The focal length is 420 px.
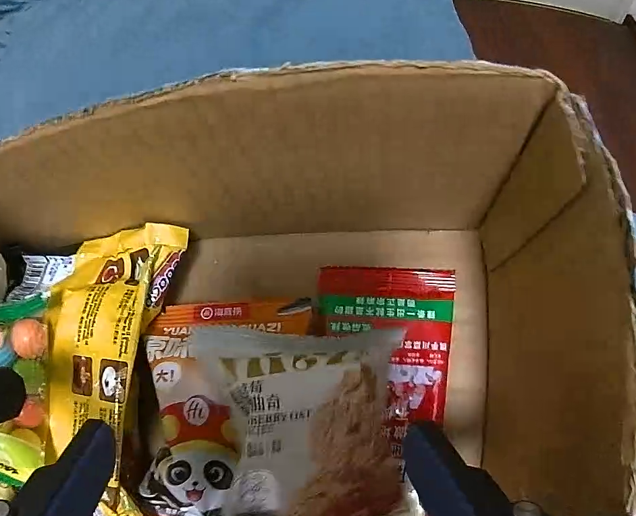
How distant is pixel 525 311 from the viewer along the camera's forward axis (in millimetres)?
141

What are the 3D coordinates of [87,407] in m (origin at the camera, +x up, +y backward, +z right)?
(-0.060, -0.143, -0.093)

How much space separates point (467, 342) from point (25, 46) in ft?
3.96

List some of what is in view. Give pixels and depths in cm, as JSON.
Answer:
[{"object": "cardboard box", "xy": [330, 158], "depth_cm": 13.7}, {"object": "red packet", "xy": [398, 313], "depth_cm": 16.7}, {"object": "oat cookie packet", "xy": [310, 442], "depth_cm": 12.1}]

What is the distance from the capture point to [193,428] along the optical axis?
0.14 m

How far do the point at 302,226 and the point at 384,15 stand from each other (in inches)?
26.79

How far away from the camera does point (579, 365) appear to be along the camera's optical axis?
0.329 feet

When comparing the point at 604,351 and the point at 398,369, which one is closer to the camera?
the point at 604,351

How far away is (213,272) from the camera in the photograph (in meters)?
0.19

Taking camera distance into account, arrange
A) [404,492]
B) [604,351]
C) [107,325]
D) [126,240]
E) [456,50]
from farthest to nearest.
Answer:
[456,50] > [126,240] > [107,325] > [404,492] > [604,351]

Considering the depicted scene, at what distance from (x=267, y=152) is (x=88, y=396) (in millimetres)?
119

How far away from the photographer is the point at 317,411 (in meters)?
0.12

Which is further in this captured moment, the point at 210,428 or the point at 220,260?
the point at 220,260

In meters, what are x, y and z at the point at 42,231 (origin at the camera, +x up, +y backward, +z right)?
(0.018, -0.180, -0.140)

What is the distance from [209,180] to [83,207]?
0.207 feet

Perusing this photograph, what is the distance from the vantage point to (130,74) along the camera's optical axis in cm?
71.4

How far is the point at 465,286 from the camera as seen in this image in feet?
0.57

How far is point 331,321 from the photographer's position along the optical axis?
16.9cm
